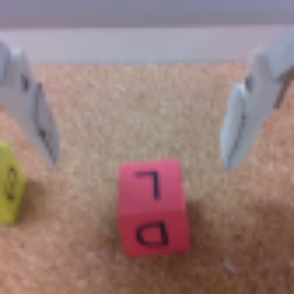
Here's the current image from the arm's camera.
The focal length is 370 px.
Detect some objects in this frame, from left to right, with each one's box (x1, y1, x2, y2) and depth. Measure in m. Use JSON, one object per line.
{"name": "yellow letter block", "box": [0, 144, 24, 224], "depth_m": 0.217}
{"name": "red letter block", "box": [119, 158, 189, 256], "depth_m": 0.181}

